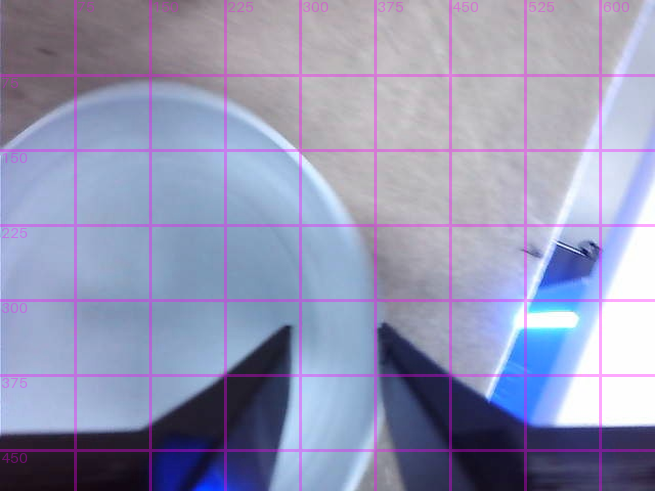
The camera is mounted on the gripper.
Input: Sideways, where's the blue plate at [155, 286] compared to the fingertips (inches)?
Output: left: 3.2 inches
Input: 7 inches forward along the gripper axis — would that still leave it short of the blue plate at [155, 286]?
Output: no
